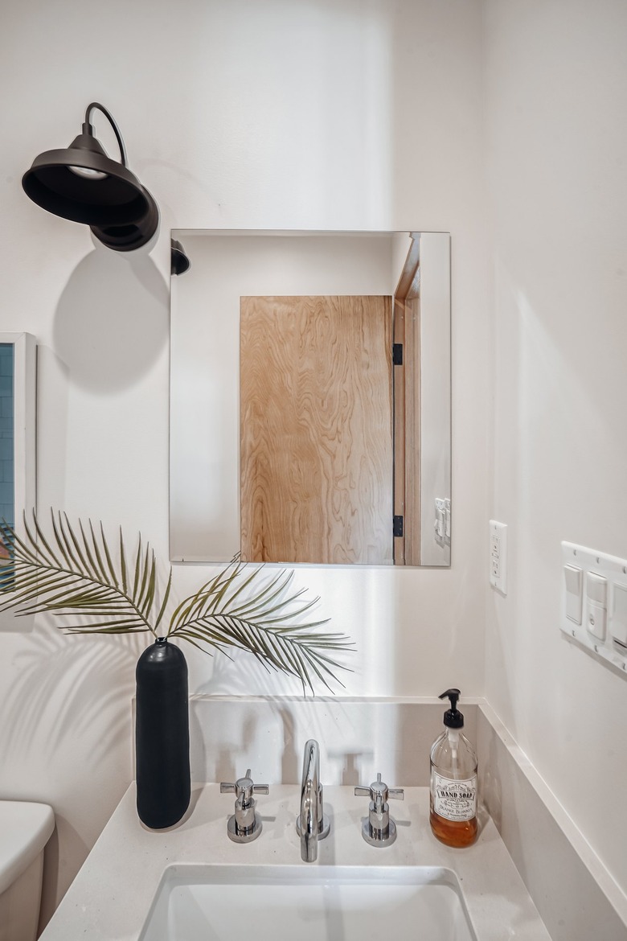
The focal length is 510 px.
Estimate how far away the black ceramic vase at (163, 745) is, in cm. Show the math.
Opposite edges: (160, 640), (164, 829)
Real size ~ 30.9 cm
Size in the image = sqrt((164 - 160)**2 + (829 - 640)**2) = 189 px
Depth = focal length * real size / size in the image = 510 * 30.9 / 189 = 83.4 cm
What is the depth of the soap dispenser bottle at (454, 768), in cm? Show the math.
Opposite edges: (454, 688), (454, 847)
Real size ~ 25.4 cm
Size in the image = 847 - 688 = 159 px
Depth = focal length * real size / size in the image = 510 * 25.4 / 159 = 81.5 cm
